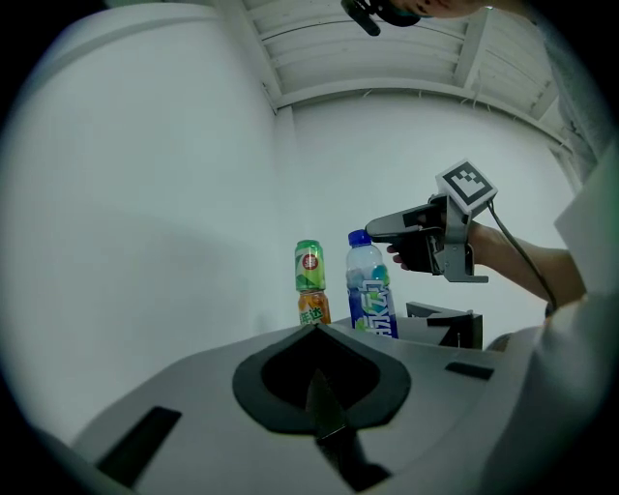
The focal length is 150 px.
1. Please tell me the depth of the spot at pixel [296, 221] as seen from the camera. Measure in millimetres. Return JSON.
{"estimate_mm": 750}
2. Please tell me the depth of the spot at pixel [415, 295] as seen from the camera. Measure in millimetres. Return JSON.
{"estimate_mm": 609}
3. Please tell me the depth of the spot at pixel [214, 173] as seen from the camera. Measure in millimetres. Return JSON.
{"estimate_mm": 361}
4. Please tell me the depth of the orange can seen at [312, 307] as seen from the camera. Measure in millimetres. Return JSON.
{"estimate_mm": 269}
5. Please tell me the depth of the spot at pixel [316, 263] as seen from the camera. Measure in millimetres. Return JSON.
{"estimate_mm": 296}
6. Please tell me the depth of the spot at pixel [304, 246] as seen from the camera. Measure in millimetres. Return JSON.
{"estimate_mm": 310}
